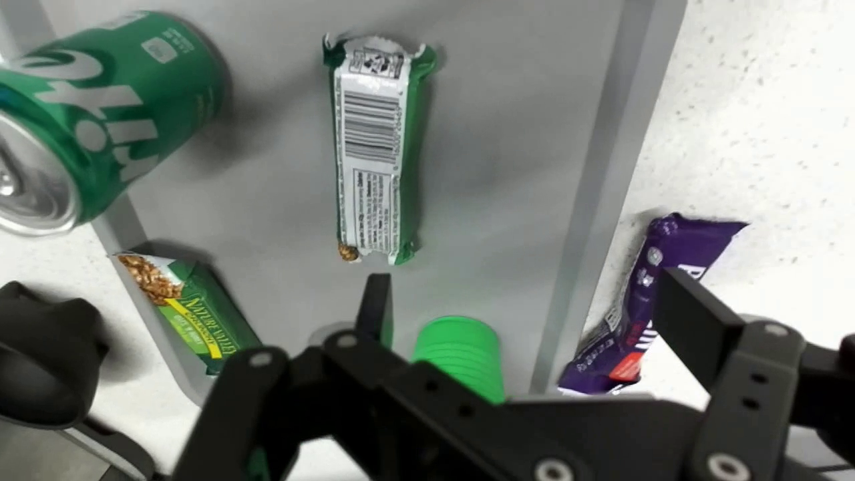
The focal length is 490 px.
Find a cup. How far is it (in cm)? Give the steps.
Position in the image: (467, 355)
Edge pixels: (422, 328), (501, 370)
Apparent size = sqrt((501 - 422)^2 + (370 - 328)^2) = 89 px
Physical size: about 5.9 cm
Depth = focal length * physical size / apparent size = 490 * 5.9 / 89 = 32.5 cm
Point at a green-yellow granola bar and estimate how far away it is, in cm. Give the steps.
Position in the image: (197, 310)
Edge pixels: (163, 318), (219, 279)
Apparent size = sqrt((219 - 163)^2 + (318 - 279)^2) = 68 px
Physical size: about 4.7 cm
Depth = focal length * physical size / apparent size = 490 * 4.7 / 68 = 33.9 cm
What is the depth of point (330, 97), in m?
0.224
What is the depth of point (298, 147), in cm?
26.3
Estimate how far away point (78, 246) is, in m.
0.340
